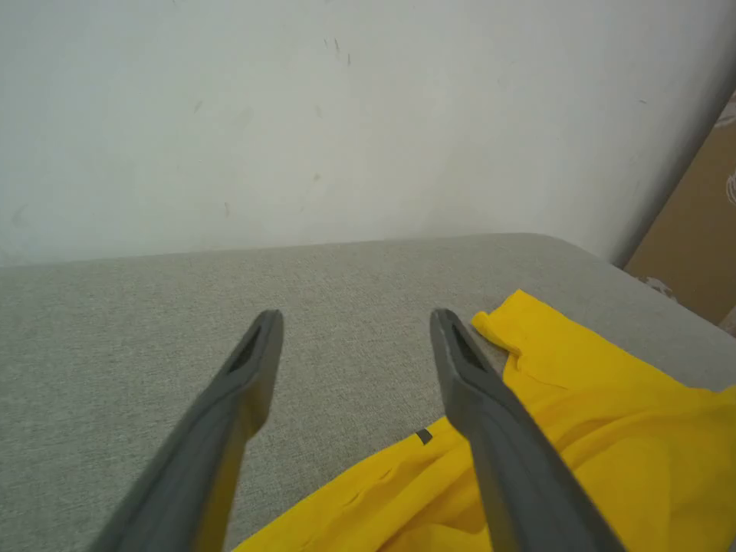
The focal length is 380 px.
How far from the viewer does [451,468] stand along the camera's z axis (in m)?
0.198

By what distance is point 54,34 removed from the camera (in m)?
0.342

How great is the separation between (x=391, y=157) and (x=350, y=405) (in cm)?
43.1

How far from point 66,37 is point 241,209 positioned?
25.4 cm

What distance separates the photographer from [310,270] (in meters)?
0.365

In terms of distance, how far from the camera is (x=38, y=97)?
0.364 m

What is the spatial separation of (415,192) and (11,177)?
0.526m

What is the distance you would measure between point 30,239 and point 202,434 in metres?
0.525

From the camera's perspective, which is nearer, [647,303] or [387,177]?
[647,303]

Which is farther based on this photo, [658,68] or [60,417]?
[658,68]

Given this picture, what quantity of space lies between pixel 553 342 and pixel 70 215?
1.758 feet

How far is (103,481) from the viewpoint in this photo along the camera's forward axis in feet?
0.569

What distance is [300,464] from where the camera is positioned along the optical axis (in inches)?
7.80

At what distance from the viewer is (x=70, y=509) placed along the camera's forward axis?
0.161 meters

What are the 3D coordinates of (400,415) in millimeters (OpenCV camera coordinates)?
(20, 86, 235)

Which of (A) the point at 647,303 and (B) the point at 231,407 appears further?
(A) the point at 647,303

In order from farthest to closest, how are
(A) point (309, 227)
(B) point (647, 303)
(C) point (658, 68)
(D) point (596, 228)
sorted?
(D) point (596, 228)
(C) point (658, 68)
(A) point (309, 227)
(B) point (647, 303)

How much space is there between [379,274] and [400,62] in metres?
0.310

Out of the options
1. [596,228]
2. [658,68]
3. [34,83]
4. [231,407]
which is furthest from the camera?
[596,228]

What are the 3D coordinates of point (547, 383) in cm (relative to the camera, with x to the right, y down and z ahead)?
(13.7, 8.3, 28.9)

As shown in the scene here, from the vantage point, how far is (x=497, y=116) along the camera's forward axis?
0.611m

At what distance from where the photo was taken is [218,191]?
497 millimetres

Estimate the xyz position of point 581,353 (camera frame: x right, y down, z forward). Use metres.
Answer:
(0.172, 0.062, 0.304)
